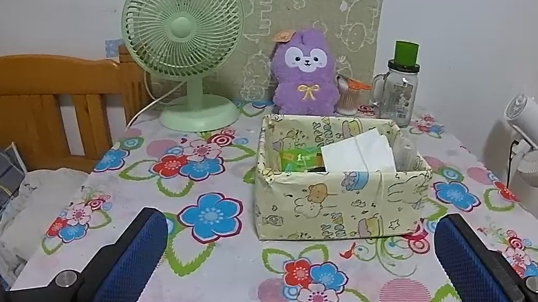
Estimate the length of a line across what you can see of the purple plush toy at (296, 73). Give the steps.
Real size ≈ 12.9 cm
Edges: (274, 75), (334, 71)
Size in pixels = √((334 - 274)² + (75 - 71)²) = 60 px
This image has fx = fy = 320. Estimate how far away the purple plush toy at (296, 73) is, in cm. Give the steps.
Distance from the camera = focal length · real size / size in pixels = 320 · 12.9 / 60 = 68.8 cm
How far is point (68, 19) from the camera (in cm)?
64.6
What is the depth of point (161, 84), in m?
0.748
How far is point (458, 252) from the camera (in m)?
0.090
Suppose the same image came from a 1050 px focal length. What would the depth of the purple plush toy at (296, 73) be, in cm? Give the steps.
Distance from the camera = focal length · real size / size in pixels = 1050 · 12.9 / 60 = 225.8 cm
